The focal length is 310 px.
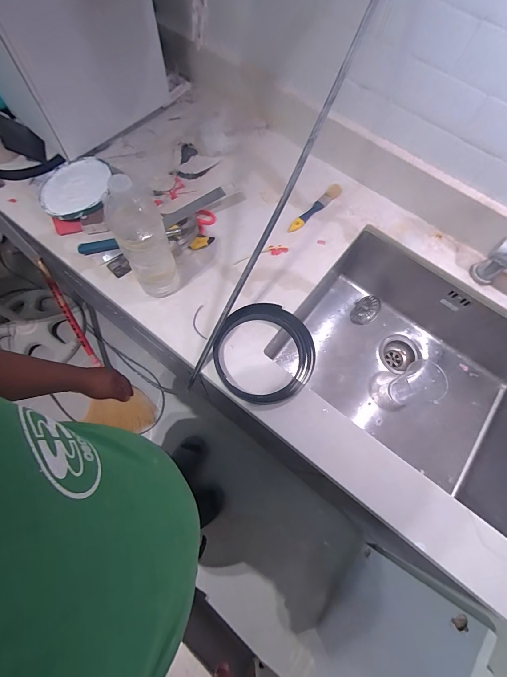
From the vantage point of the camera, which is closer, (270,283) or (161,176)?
(270,283)

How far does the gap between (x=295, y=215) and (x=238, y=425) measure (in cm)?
91.2

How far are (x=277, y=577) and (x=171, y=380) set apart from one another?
892 mm

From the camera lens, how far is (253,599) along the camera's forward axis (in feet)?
3.86

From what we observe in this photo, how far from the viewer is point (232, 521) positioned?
1275mm

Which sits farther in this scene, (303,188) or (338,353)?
(338,353)

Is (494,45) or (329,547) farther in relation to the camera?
(329,547)

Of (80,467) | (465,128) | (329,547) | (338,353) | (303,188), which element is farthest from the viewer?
(329,547)

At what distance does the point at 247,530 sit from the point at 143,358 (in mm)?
860

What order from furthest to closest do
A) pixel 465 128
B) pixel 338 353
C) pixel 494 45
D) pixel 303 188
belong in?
pixel 338 353 > pixel 303 188 > pixel 465 128 > pixel 494 45

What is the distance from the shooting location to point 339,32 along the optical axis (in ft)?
2.04

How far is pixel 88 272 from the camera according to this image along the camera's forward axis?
2.148 ft

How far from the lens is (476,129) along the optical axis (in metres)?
0.58

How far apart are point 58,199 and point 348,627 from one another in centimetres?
151.3

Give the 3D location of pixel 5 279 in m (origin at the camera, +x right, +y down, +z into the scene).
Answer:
(-1.241, -0.297, 1.569)

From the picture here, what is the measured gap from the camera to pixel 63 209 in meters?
0.68

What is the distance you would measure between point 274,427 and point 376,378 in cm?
39.1

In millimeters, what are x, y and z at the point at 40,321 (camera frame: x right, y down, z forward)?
(-988, -77, 1459)

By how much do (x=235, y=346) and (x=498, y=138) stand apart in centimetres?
62.0

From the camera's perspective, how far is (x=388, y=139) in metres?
0.68

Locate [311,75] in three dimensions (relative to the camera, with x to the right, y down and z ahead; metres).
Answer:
(0.130, -0.588, 0.702)

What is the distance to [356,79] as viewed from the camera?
2.034 ft

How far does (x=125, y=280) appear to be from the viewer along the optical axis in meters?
0.66
